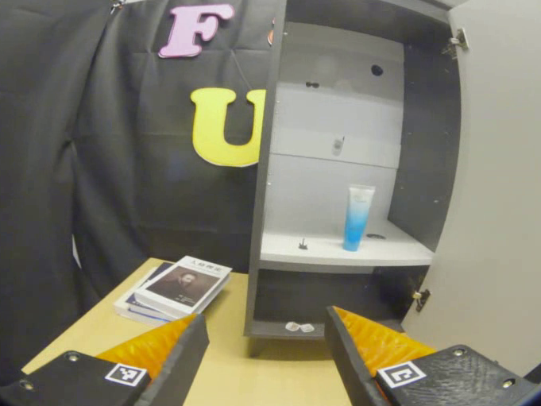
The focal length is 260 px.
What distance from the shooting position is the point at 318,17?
51.7 centimetres

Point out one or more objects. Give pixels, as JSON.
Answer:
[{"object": "table", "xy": [260, 395]}]

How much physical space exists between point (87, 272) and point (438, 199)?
1348mm

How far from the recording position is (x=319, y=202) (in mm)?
722

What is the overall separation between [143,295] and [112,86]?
91.6 cm

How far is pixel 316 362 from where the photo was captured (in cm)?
51.9

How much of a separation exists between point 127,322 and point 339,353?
0.717m

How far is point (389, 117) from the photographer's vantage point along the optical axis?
0.659 metres

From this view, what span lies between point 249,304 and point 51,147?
95.4 centimetres

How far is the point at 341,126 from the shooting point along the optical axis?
0.670 metres

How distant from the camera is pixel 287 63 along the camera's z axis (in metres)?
0.629

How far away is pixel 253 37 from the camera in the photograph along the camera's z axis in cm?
81.8

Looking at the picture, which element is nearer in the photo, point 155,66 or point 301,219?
point 301,219

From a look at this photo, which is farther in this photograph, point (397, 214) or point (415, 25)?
point (397, 214)

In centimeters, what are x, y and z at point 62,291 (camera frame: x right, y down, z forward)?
(-85.8, 43.4, 72.3)

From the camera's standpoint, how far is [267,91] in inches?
13.93

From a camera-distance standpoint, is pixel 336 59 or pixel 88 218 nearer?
pixel 336 59

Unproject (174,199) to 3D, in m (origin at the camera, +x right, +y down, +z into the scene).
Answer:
(-0.365, -0.015, 0.916)
